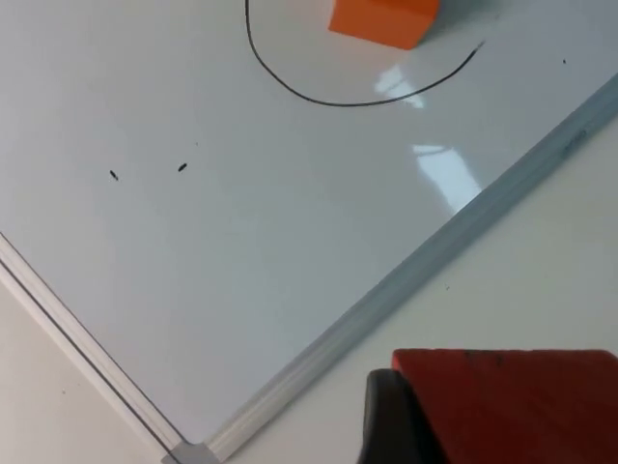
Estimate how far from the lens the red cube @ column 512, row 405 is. 10.4 cm.
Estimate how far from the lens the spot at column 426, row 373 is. 11.3 cm.
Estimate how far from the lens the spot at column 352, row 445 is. 35.2 cm.
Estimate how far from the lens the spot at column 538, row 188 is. 35.9 cm.
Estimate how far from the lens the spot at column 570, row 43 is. 35.5 cm.
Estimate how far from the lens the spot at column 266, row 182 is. 34.1 cm.
